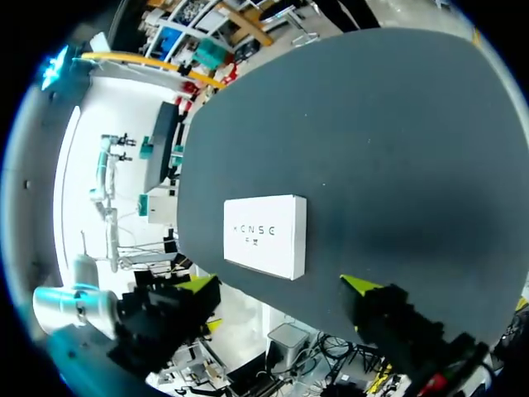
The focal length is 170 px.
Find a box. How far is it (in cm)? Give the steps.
Pixel: (267, 234)
Edges: (264, 197), (264, 273)
Size in the image = 273 - 197 = 76 px
Physical size ≈ 14.9 cm
Distance from the camera = focal length · physical size / size in the image = 170 · 14.9 / 76 = 33.3 cm
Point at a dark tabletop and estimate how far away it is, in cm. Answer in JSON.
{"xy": [388, 148], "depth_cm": 21.9}
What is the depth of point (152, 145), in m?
1.624
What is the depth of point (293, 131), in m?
0.338
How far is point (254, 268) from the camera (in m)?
0.347
